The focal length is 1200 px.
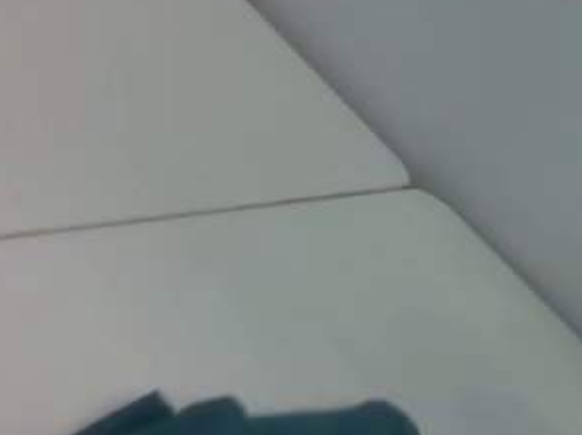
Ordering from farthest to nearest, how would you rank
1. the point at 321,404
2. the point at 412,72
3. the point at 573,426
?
the point at 412,72
the point at 573,426
the point at 321,404

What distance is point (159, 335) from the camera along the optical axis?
52.2cm

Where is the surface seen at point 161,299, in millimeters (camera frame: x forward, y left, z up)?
(544, 58, -37)

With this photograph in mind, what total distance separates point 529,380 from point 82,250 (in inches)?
11.59

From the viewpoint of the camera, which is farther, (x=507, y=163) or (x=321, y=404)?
(x=507, y=163)

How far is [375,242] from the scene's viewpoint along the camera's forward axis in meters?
0.72

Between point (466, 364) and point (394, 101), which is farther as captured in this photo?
point (394, 101)

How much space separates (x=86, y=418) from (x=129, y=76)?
0.952 feet

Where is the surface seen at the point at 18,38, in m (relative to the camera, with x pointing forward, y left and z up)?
(0.656, 0.143, 0.095)

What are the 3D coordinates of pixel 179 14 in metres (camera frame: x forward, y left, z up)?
(0.812, 0.074, 0.135)

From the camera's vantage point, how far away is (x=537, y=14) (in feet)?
2.60

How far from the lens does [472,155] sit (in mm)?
835

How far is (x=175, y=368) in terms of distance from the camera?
0.51m

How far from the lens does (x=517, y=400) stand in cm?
67.2

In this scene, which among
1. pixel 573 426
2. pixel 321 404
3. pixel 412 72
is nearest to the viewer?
pixel 321 404

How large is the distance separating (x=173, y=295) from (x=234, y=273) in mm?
55

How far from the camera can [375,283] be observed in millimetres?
680

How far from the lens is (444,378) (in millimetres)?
642

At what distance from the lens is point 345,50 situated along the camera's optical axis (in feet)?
2.90

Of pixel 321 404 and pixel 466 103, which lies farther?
pixel 466 103

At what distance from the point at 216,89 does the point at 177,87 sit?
0.130 feet

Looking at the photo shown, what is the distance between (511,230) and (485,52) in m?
0.12

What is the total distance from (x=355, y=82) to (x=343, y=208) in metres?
0.17
